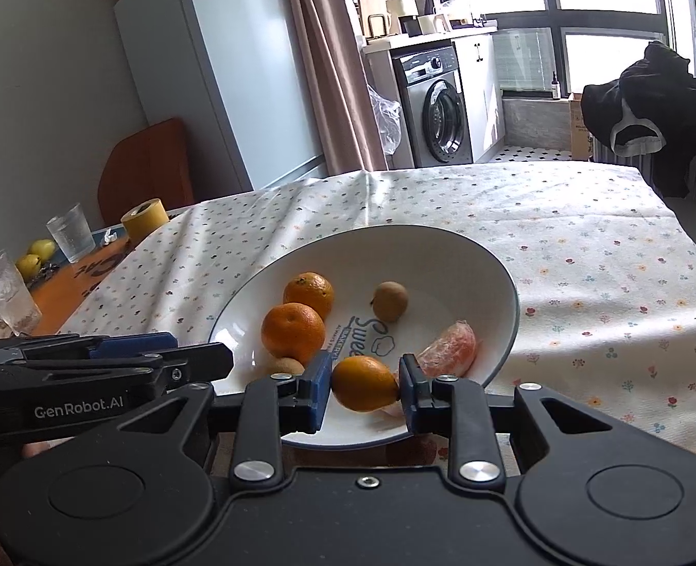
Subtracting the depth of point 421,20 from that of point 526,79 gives 697 millimeters.
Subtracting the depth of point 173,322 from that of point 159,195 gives 741 millimeters.
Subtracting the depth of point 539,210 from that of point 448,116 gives 1469 millimeters.
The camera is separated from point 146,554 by 36 millimeters.
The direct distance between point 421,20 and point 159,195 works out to 1552 millimeters.
